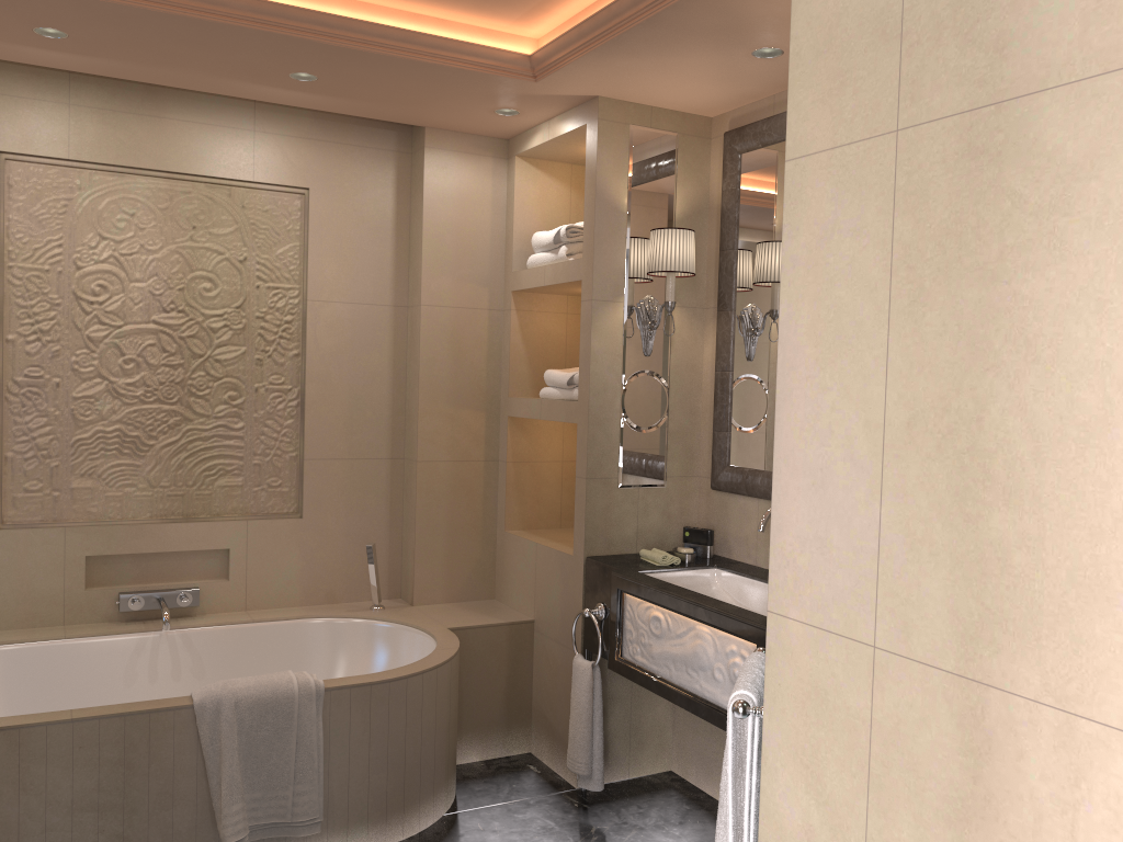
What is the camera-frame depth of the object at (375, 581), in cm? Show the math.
Edges: (371, 543), (378, 610)
True size parallel to the image plane ≈ 26.8 cm
Size in pixels = √((378 − 371)² + (610 − 543)²) = 67 px
Focal length ≈ 970 px
Depth = focal length × true size / size in pixels = 970 × 26.8 / 67 = 388.0 cm
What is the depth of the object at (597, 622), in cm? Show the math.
Edges: (600, 603), (595, 663)
True size parallel to the image plane ≈ 21.1 cm
Size in pixels = √((600 − 595)² + (663 − 603)²) = 60 px
Depth = focal length × true size / size in pixels = 970 × 21.1 / 60 = 341.1 cm
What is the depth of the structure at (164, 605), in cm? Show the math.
Edges: (119, 610), (198, 604)
True size parallel to the image plane ≈ 29.4 cm
Size in pixels = √((198 − 119)² + (610 − 604)²) = 79 px
Depth = focal length × true size / size in pixels = 970 × 29.4 / 79 = 361.0 cm
